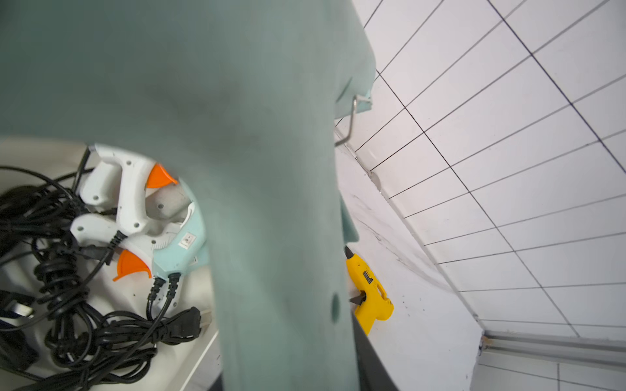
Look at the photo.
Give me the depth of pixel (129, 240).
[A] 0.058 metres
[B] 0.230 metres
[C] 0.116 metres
B

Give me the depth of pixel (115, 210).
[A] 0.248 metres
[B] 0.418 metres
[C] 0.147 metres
A

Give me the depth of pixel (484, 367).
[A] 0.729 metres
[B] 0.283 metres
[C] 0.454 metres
C

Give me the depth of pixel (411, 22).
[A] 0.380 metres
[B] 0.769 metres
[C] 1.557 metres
A

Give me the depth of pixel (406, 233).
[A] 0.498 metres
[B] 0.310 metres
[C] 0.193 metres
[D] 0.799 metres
A

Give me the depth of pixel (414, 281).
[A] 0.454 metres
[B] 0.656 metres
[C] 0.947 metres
A

